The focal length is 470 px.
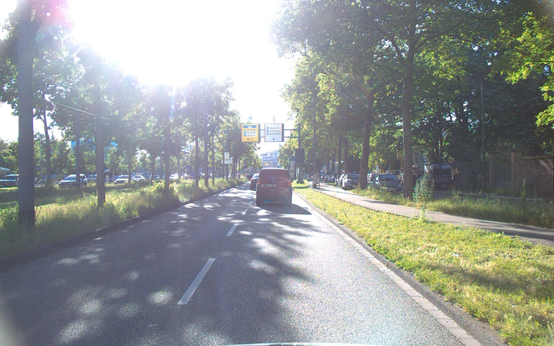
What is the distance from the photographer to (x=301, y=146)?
69.8 metres

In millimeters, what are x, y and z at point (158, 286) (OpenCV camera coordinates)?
(-1703, 1541, 6458)

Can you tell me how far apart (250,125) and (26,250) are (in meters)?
52.1

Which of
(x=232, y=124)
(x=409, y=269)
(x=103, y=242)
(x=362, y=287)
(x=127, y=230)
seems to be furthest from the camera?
(x=232, y=124)

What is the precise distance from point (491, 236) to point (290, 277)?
471 centimetres

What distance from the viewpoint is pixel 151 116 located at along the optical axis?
23.6 metres

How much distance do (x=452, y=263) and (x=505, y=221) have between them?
21.0ft

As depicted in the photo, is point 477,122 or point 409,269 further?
point 477,122

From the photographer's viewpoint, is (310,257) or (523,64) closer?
(310,257)

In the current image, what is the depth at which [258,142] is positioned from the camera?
65.2 metres

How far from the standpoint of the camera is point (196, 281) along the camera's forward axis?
6713 millimetres

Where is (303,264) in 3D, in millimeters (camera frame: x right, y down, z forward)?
(380, 1541, 7967)

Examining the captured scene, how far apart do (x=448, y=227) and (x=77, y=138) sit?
36696mm

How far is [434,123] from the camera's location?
53.8 m

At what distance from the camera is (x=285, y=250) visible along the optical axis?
9.42m

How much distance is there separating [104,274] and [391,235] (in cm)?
589

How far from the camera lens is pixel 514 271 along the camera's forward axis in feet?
20.2

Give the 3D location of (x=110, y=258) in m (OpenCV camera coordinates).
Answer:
(-3.08, 1.51, 8.41)

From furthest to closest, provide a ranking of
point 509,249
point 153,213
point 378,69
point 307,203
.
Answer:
point 307,203 → point 378,69 → point 153,213 → point 509,249

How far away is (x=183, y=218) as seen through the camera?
1584 cm

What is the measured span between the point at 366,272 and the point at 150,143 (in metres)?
61.0

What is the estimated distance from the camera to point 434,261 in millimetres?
7329

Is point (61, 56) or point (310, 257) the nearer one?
point (310, 257)
